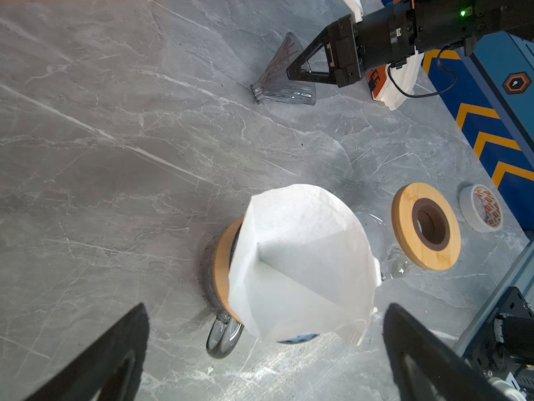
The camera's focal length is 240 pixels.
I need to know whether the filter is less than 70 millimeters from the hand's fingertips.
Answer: No
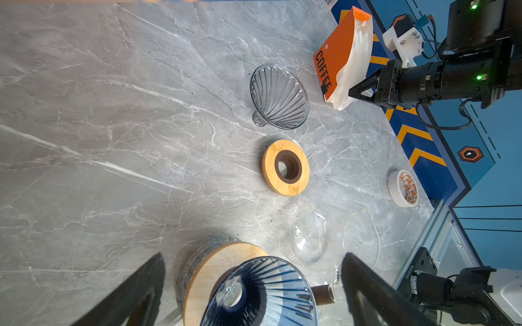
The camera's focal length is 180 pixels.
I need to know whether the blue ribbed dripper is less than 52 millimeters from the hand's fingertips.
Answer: No
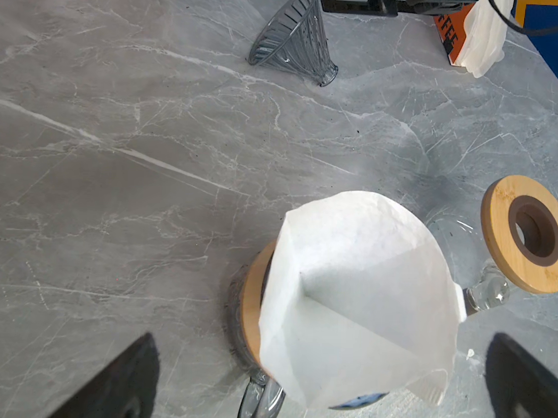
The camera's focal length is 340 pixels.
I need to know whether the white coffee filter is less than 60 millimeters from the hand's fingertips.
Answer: No
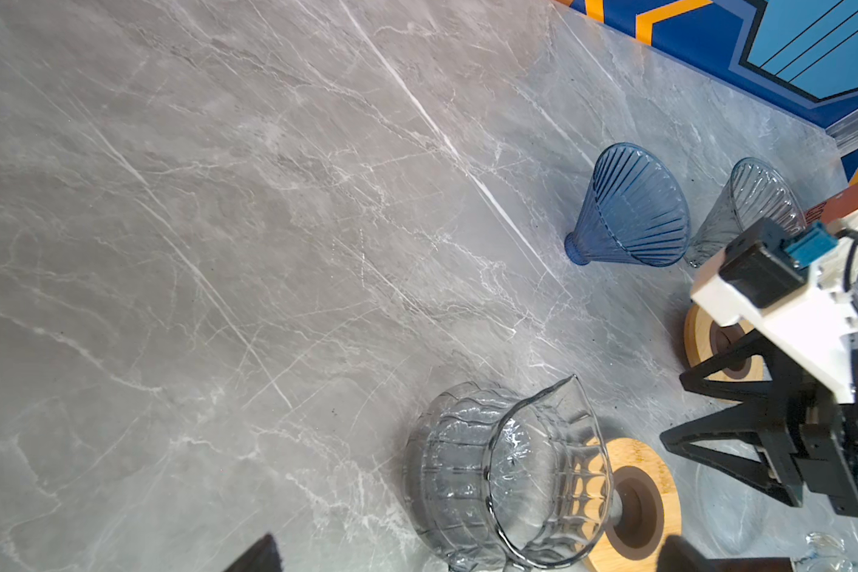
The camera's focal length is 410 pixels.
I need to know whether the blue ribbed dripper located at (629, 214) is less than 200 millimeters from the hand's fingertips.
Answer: No
